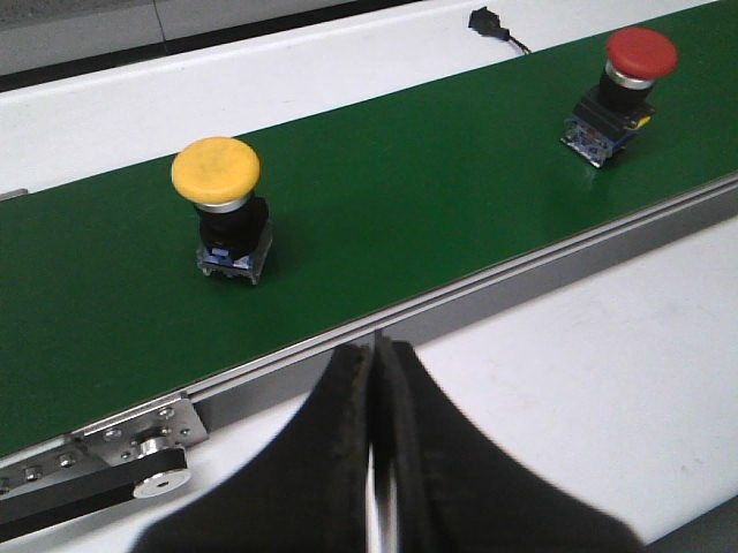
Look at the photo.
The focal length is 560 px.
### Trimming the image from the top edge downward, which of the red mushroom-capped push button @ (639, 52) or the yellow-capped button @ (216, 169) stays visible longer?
the yellow-capped button

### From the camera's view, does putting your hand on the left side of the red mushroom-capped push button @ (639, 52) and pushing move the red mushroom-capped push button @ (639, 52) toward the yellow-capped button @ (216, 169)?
no

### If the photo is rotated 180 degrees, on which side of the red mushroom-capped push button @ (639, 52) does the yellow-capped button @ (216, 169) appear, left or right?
right

